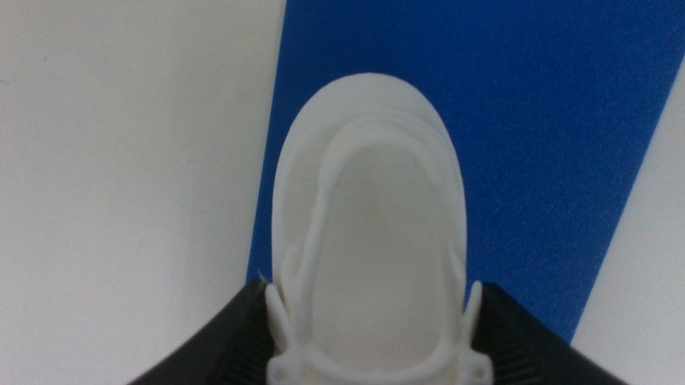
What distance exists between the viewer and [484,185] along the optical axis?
13.8cm

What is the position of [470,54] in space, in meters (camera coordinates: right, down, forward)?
(0.036, -0.038, 0.129)

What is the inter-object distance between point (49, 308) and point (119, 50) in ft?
0.29

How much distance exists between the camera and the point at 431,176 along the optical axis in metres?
0.13

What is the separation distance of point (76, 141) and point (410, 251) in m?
0.10

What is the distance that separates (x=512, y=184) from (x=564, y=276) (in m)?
0.03

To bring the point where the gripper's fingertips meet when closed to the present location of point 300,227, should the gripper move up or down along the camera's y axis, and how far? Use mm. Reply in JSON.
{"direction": "up", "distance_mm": 23}

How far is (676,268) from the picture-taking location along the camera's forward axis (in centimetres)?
13.7

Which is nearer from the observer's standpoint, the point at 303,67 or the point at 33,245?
the point at 303,67

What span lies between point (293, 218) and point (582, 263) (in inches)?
3.31

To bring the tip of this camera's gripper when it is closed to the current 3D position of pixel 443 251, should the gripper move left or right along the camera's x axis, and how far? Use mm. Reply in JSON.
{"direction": "right", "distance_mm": 23}

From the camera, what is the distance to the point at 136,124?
0.474ft

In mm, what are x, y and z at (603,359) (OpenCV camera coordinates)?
(81, 50, 147)

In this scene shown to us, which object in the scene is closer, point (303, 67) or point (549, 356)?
point (549, 356)

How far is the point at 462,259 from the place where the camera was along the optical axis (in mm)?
141

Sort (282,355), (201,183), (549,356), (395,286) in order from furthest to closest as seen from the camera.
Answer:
(201,183), (395,286), (282,355), (549,356)

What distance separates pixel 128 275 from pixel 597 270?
14.3 centimetres

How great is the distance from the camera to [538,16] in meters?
0.12

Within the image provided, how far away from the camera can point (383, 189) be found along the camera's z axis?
0.13 metres

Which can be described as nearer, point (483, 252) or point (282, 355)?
point (282, 355)

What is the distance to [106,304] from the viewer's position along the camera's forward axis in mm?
159

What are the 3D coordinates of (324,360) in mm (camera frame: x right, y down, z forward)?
(-2, 36, 105)

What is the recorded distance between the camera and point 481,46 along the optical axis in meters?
0.13

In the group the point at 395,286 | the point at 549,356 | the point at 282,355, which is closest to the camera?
the point at 549,356

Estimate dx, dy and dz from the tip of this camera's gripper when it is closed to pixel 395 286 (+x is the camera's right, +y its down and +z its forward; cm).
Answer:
(0.8, -0.8, 0.7)

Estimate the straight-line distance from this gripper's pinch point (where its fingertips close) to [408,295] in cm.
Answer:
1.4

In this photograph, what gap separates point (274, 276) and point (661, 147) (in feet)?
0.37
